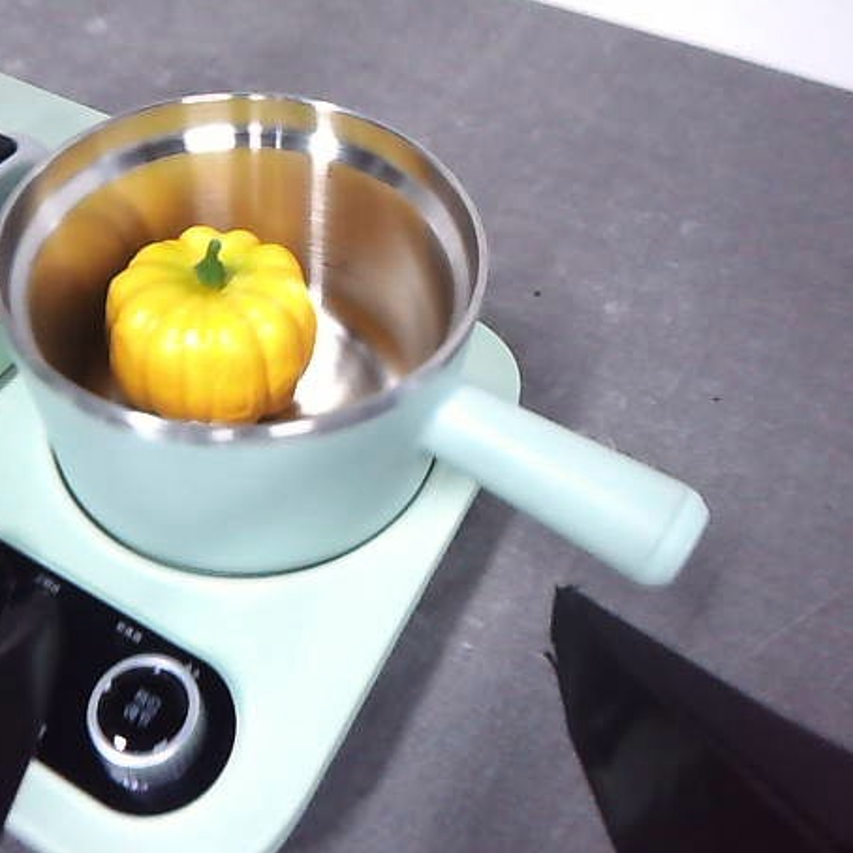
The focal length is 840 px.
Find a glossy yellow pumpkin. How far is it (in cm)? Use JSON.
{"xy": [209, 316], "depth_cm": 29.9}
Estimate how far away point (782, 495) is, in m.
0.385
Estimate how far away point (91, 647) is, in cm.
27.6
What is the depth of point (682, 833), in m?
0.087
